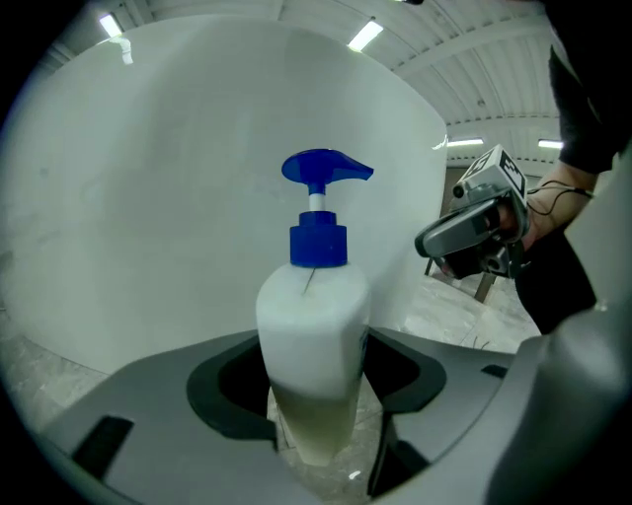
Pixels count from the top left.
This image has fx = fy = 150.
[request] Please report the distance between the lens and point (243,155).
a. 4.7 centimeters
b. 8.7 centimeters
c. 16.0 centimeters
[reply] c. 16.0 centimeters
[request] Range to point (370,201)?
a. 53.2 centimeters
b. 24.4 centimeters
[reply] b. 24.4 centimeters
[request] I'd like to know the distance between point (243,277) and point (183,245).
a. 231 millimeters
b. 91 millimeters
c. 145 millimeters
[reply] b. 91 millimeters
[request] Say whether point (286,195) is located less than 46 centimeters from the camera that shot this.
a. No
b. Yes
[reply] b. Yes
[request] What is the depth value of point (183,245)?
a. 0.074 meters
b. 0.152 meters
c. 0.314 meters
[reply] b. 0.152 meters
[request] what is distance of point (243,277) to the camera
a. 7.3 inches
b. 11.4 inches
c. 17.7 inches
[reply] a. 7.3 inches
